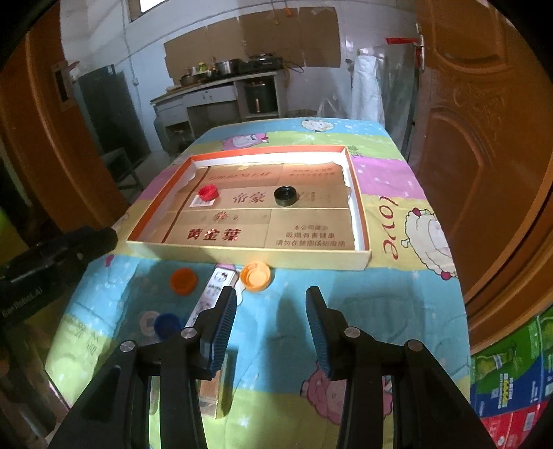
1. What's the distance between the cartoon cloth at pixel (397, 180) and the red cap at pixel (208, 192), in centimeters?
30.9
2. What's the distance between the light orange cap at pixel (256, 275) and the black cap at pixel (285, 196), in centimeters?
11.7
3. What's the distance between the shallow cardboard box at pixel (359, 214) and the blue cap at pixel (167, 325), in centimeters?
23.7
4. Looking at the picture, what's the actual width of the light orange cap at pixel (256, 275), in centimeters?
3.3
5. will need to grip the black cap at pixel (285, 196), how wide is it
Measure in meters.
0.031
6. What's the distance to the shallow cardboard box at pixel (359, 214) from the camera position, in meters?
0.230
